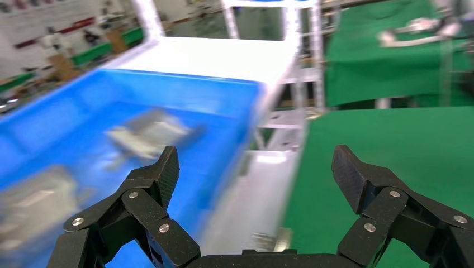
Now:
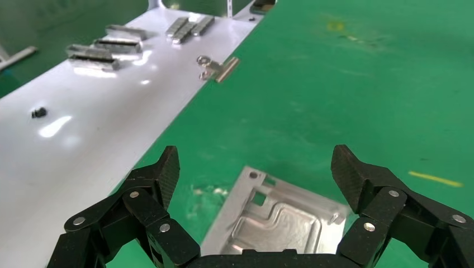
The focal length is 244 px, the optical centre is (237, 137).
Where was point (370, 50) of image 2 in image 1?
hidden
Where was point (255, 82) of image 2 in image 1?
[305, 252]
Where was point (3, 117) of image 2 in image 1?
out of view
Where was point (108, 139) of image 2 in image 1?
out of view
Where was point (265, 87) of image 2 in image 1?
hidden
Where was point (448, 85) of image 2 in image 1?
out of view
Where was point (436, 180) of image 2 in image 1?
out of view
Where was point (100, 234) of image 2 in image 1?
on the gripper
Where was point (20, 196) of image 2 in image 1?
out of view
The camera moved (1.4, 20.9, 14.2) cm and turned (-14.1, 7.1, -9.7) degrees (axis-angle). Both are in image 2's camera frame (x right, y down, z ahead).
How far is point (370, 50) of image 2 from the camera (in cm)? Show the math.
Same point in image 1: hidden, so can't triangulate
Depth by eye ≈ 45.8 cm
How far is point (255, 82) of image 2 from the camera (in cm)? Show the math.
Same point in image 1: (305, 252)
Lens distortion: small
With the camera's turn undone = (305, 252) rotated by (14.1, -7.1, 9.7) degrees = (256, 190)
Shift in y = 190 − 82 = 108 px
Pixels from centre = 190 − 137 = 53 px
Depth = (focal length × move down − pixels from centre × move ahead) ÷ shift = (244 × 20.9 − 53 × 14.2) ÷ 108 = (5099.6 − 752.6) ÷ 108 = 4347 ÷ 108 = 40.2 cm
